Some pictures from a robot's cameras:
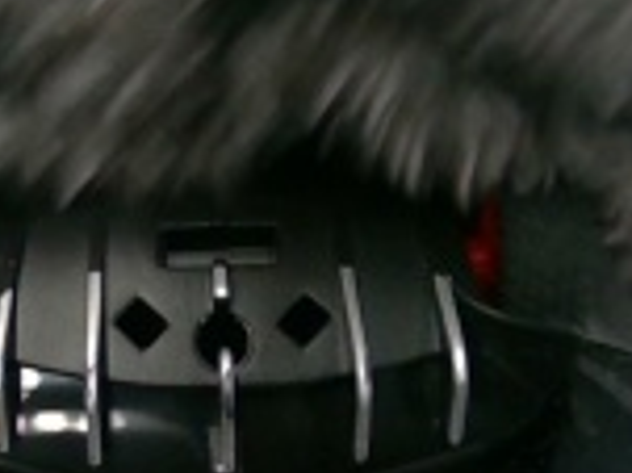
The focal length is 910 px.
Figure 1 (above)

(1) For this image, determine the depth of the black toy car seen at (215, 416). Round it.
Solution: 7 cm
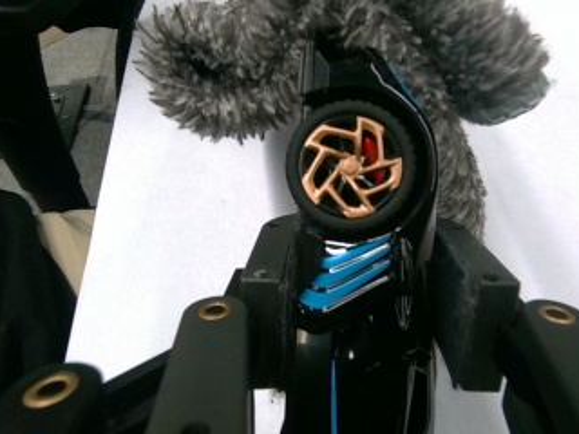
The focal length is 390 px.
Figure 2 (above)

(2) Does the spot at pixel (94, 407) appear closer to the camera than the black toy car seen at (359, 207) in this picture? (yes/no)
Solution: yes
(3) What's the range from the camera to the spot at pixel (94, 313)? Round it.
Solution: 18 cm
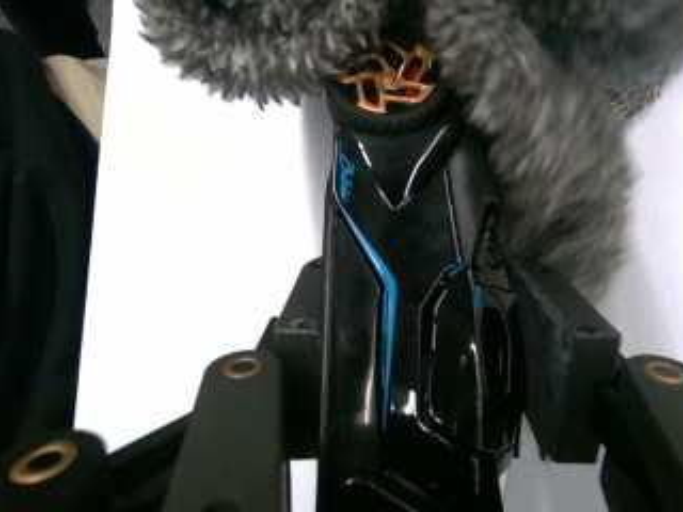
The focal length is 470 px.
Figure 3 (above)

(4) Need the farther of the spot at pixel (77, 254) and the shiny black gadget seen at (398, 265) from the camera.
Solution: the spot at pixel (77, 254)
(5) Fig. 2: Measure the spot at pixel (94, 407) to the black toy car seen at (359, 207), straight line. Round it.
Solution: 6 cm
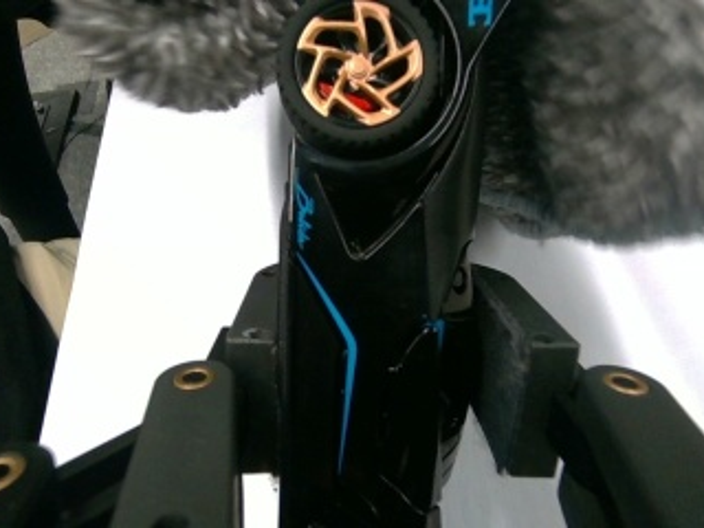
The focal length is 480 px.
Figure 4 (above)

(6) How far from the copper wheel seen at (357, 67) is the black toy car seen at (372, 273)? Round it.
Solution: 3 cm
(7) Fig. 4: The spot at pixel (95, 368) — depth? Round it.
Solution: 16 cm
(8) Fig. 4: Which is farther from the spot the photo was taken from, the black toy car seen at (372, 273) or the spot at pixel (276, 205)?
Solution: the spot at pixel (276, 205)
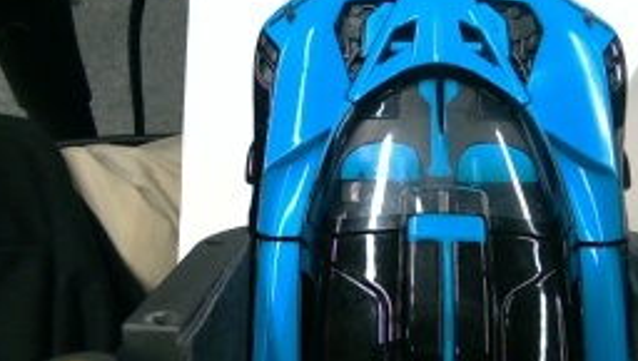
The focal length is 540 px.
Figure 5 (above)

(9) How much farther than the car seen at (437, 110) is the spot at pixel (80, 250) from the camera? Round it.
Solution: 24 cm
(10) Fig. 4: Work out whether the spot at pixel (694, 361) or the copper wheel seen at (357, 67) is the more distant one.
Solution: the spot at pixel (694, 361)
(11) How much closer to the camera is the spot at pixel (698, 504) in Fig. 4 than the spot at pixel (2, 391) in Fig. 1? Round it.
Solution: 2 cm
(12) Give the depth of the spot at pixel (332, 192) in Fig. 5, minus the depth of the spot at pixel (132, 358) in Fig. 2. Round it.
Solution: -9 cm
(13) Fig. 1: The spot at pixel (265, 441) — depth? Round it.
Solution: 7 cm
